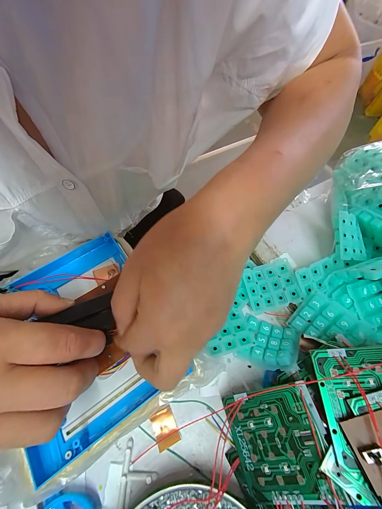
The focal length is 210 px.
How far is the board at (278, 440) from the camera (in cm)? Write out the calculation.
Endpoints: (274, 389), (274, 508)
True size: about 9.5 cm
Apparent size = 508 - 389 = 119 px
Distance from the camera = focal length * true size / apparent size = 210 * 9.5 / 119 = 16.8 cm
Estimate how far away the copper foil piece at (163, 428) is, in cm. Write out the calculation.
Endpoints: (158, 410), (171, 446)
True size: about 3.4 cm
Apparent size = sqrt((171 - 158)^2 + (446 - 410)^2) = 38 px
Distance from the camera = focal length * true size / apparent size = 210 * 3.4 / 38 = 18.8 cm
